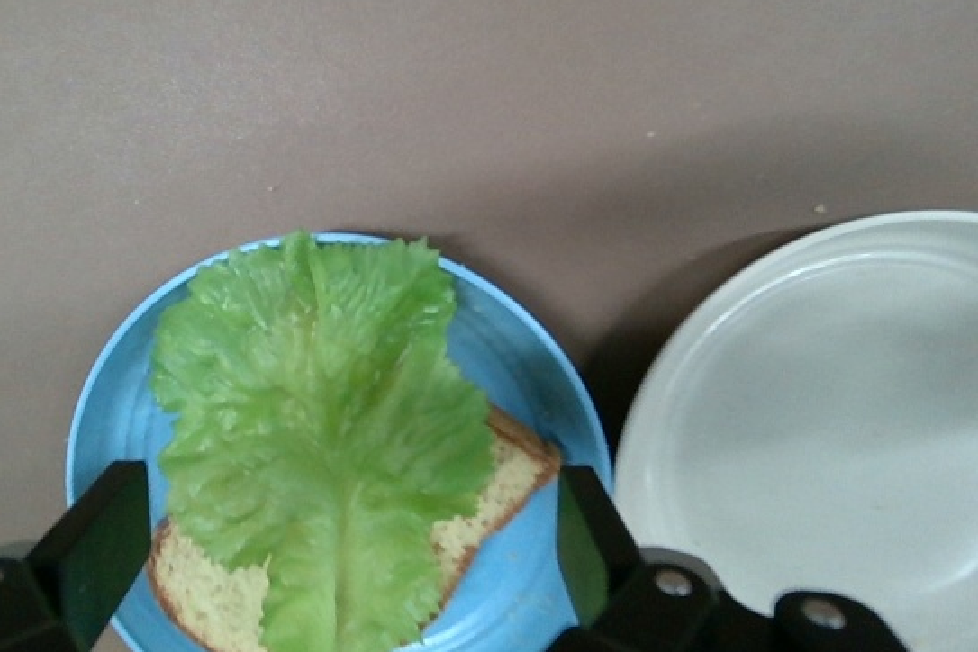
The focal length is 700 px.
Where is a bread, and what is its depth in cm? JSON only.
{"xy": [211, 602], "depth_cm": 26.2}
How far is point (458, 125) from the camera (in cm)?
25.5
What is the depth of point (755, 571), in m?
0.264
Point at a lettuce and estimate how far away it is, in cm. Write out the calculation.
Pixel: (332, 433)
Edge pixels: (160, 464), (486, 427)
Size in the image = sqrt((486 - 160)^2 + (464 - 427)^2) = 328 px
True size ≈ 11.2 cm
Depth = focal length * true size / size in the image = 700 * 11.2 / 328 = 23.9 cm
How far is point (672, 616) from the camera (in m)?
0.097
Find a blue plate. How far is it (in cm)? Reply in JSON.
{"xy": [507, 607], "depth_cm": 27.2}
